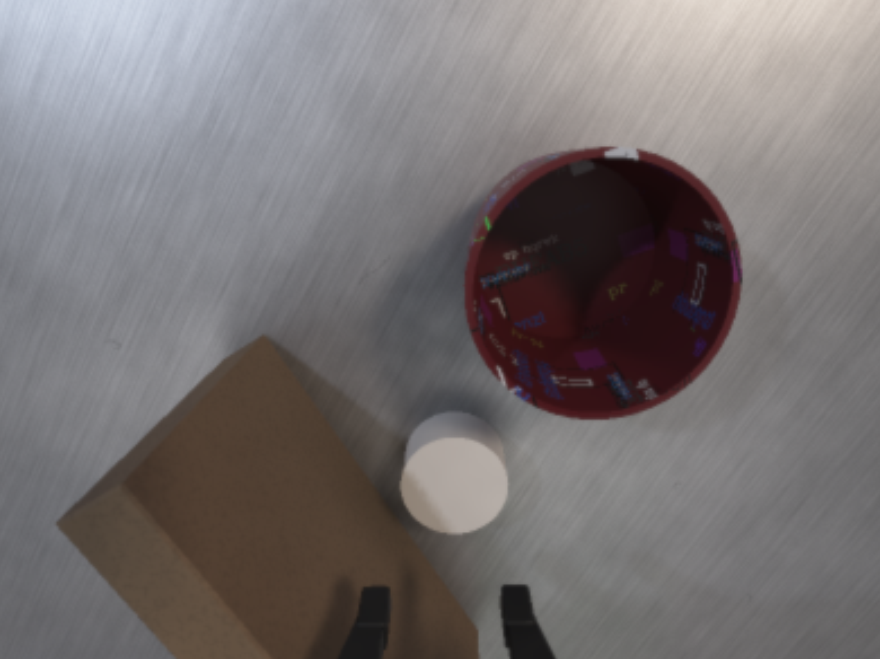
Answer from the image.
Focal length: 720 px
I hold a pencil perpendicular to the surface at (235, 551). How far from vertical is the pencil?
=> Approx. 90°
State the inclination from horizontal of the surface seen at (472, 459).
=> Approx. 0°
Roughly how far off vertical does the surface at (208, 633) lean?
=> Approx. 90°
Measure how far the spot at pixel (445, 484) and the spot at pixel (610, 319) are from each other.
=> Approx. 7.6 centimeters
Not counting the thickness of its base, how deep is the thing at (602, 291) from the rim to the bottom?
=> Approx. 6.1 centimeters
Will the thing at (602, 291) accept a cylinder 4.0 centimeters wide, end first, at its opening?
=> Yes
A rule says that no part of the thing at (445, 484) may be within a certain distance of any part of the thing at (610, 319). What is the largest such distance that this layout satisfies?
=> Approx. 3.2 centimeters
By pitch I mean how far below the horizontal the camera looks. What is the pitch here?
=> Approx. 75°
